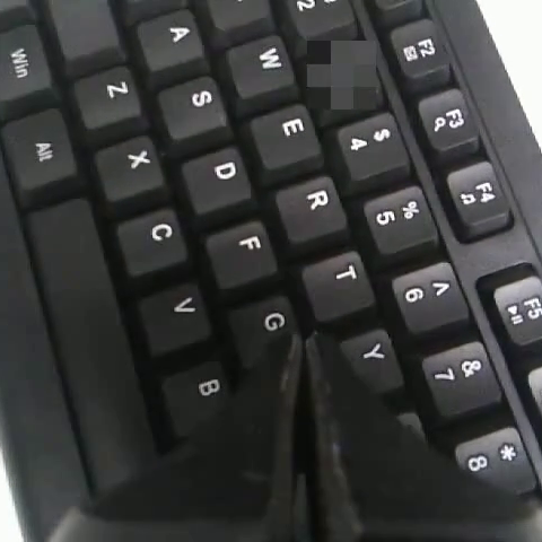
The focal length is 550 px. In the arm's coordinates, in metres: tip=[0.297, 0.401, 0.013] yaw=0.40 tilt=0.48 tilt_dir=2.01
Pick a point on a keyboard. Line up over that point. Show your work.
Keyboard: at (192, 181)
Spot straight below the gripper: (303, 400)
Error right in the picture ≈ -0.027 m
Error up in the picture ≈ 0.050 m
Picture right, in the arm's axes = (cos(yaw), sin(yaw)) = (cos(0.40), sin(0.40)) = (0.921, 0.389)
Picture up, in the arm's axes = (-sin(yaw), cos(yaw)) = (-0.389, 0.921)
Move = error right × picture right + error up × picture up = -0.027 × (0.921, 0.389) + 0.050 × (-0.389, 0.921) = (-0.044, 0.036) m
Goal = tip + move = (0.297, 0.401) + (-0.044, 0.036) = (0.253, 0.437) m
Length of the move = √((-0.044)² + 0.036²) = 0.057 m
Lined up already (within 0.02 m)? 0.057 ≥ 0.02, so no
